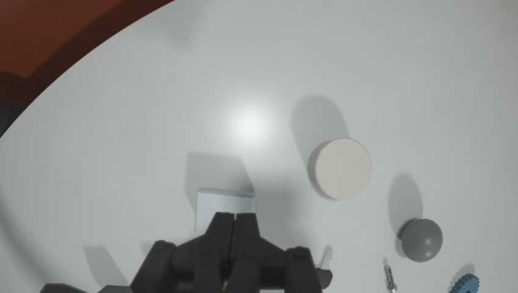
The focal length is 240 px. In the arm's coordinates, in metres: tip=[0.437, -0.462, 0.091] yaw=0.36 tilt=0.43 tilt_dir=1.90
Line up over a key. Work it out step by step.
Key: at (325, 270)
Spot straight below the gripper: (245, 198)
Offset right in the image ≈ 0.067 m
Offset up in the image ≈ -0.068 m
Image right, in the arm's axes = (cos(yaw), sin(yaw)) = (cos(0.36), sin(0.36)) = (0.936, 0.352)
Image up, in the arm's axes = (-sin(yaw), cos(yaw)) = (-0.352, 0.936)
Move = offset right × image right + offset up × image up = 0.067 × (0.936, 0.352) + (-0.068) × (-0.352, 0.936) = (0.087, -0.040) m
Goal = tip + move = (0.437, -0.462) + (0.087, -0.040) = (0.524, -0.502) m
Distance to move = √(0.087² + (-0.040)²) = 0.096 m
Already lined up (within 0.02 m)? 0.096 ≥ 0.02, so no
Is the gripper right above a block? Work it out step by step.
Block: at (220, 203)
Spot straight below the gripper: (245, 198)
Offset right in the image ≈ -0.018 m
Offset up in the image ≈ -0.004 m
Image right, in the arm's axes = (cos(yaw), sin(yaw)) = (cos(0.36), sin(0.36)) = (0.936, 0.352)
Image up, in the arm's axes = (-sin(yaw), cos(yaw)) = (-0.352, 0.936)
Move = offset right × image right + offset up × image up = -0.018 × (0.936, 0.352) + (-0.004) × (-0.352, 0.936) = (-0.015, -0.010) m
Goal = tip + move = (0.437, -0.462) + (-0.015, -0.010) = (0.422, -0.472) m
Distance to move = √((-0.015)² + (-0.010)²) = 0.018 m
Lined up (within 0.02 m)? 0.018 < 0.02, so yes
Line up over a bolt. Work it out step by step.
Bolt: at (391, 281)
Spot straight below the gripper: (245, 198)
Offset right in the image ≈ 0.136 m
Offset up in the image ≈ -0.088 m
Image right, in the arm's axes = (cos(yaw), sin(yaw)) = (cos(0.36), sin(0.36)) = (0.936, 0.352)
Image up, in the arm's axes = (-sin(yaw), cos(yaw)) = (-0.352, 0.936)
Move = offset right × image right + offset up × image up = 0.136 × (0.936, 0.352) + (-0.088) × (-0.352, 0.936) = (0.158, -0.034) m
Goal = tip + move = (0.437, -0.462) + (0.158, -0.034) = (0.595, -0.496) m
Distance to move = √(0.158² + (-0.034)²) = 0.162 m
Already lined up (within 0.02 m)? 0.162 ≥ 0.02, so no
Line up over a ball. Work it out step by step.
Ball: at (422, 240)
Spot straight below the gripper: (245, 198)
Offset right in the image ≈ 0.143 m
Offset up in the image ≈ -0.039 m
Image right, in the arm's axes = (cos(yaw), sin(yaw)) = (cos(0.36), sin(0.36)) = (0.936, 0.352)
Image up, in the arm's axes = (-sin(yaw), cos(yaw)) = (-0.352, 0.936)
Move = offset right × image right + offset up × image up = 0.143 × (0.936, 0.352) + (-0.039) × (-0.352, 0.936) = (0.148, 0.014) m
Goal = tip + move = (0.437, -0.462) + (0.148, 0.014) = (0.585, -0.448) m
Distance to move = √(0.148² + 0.014²) = 0.149 m
Already lined up (within 0.02 m)? 0.149 ≥ 0.02, so no
